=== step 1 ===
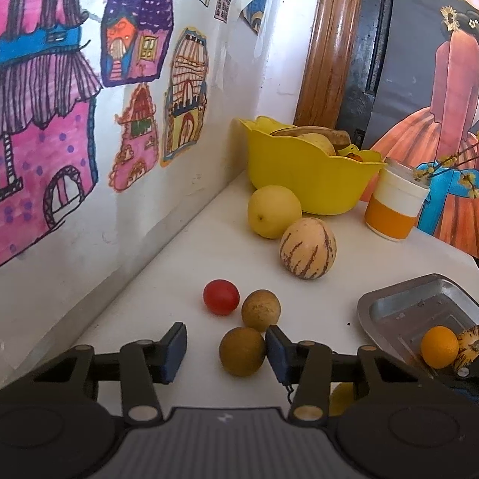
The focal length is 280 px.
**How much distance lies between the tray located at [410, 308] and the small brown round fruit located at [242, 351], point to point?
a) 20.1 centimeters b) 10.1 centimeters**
a) 20.1 centimeters

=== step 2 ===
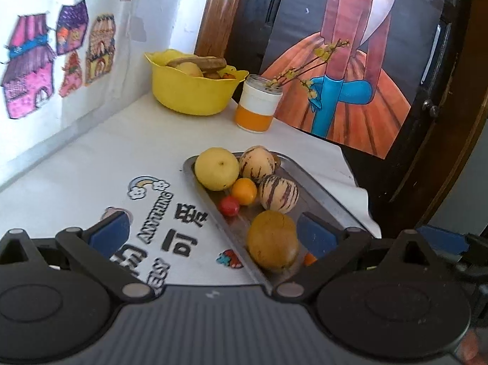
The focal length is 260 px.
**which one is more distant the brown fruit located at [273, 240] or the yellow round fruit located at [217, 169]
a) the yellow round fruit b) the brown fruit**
a) the yellow round fruit

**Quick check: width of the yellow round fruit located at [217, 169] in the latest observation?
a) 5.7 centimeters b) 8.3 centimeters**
a) 5.7 centimeters

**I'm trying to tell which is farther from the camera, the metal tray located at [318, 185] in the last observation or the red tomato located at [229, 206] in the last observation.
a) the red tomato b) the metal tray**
b) the metal tray

